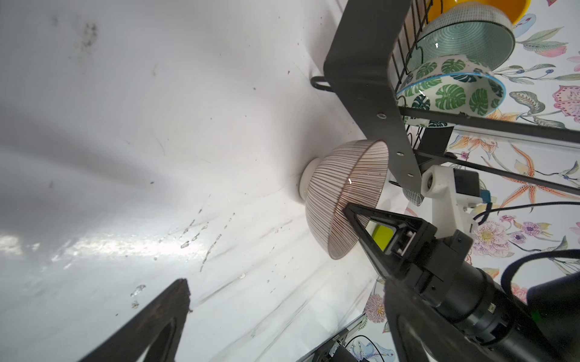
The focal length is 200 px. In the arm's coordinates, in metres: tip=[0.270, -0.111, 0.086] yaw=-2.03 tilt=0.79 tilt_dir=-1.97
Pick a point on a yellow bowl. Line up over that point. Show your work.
Yellow bowl: pixel (514, 13)
Going straight down, the gripper lands at: (204, 217)
Error right in the image ≈ 0.374 m
Error up in the image ≈ 0.155 m
Image right, in the arm's axes = (cos(yaw), sin(yaw)) = (cos(-2.03), sin(-2.03)) = (-0.443, -0.896)
Image up, in the arm's axes = (-sin(yaw), cos(yaw)) = (0.896, -0.443)
Move = error right × image right + error up × image up = 0.374 × (-0.443, -0.896) + 0.155 × (0.896, -0.443) = (-0.027, -0.404) m
New position = tip + move = (0.270, -0.111) + (-0.027, -0.404) = (0.243, -0.515) m
Distance to move = √((-0.027)² + (-0.404)²) = 0.405 m
Already lined up (within 0.02 m)? 0.405 ≥ 0.02, so no
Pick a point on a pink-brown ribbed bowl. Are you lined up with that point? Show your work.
Pink-brown ribbed bowl: pixel (339, 189)
Going straight down, the gripper lands at: (204, 217)
Error right in the image ≈ 0.081 m
Error up in the image ≈ 0.014 m
Image right, in the arm's axes = (cos(yaw), sin(yaw)) = (cos(-2.03), sin(-2.03)) = (-0.443, -0.896)
Image up, in the arm's axes = (-sin(yaw), cos(yaw)) = (0.896, -0.443)
Move = error right × image right + error up × image up = 0.081 × (-0.443, -0.896) + 0.014 × (0.896, -0.443) = (-0.023, -0.079) m
New position = tip + move = (0.270, -0.111) + (-0.023, -0.079) = (0.247, -0.190) m
Distance to move = √((-0.023)² + (-0.079)²) = 0.082 m
Lined up (within 0.02 m)? 0.082 ≥ 0.02, so no
